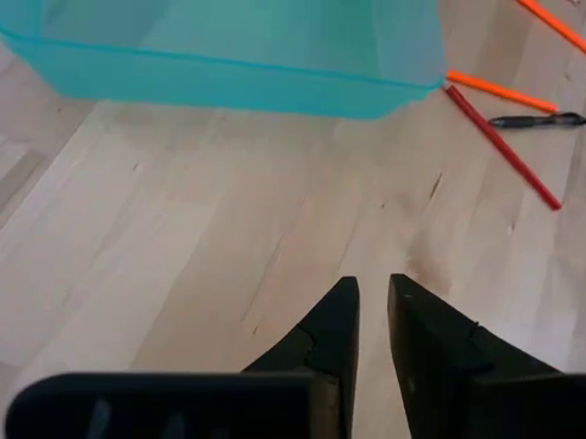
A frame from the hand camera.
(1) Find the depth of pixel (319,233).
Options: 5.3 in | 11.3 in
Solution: 11.3 in
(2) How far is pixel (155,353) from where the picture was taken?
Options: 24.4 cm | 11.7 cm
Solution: 24.4 cm
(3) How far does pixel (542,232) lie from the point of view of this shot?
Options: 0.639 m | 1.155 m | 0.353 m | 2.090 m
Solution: 0.353 m
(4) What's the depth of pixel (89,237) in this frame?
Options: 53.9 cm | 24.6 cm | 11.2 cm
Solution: 24.6 cm
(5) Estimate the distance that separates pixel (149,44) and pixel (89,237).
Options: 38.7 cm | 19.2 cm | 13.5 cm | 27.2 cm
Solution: 13.5 cm
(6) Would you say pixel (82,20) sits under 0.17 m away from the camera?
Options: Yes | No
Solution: No
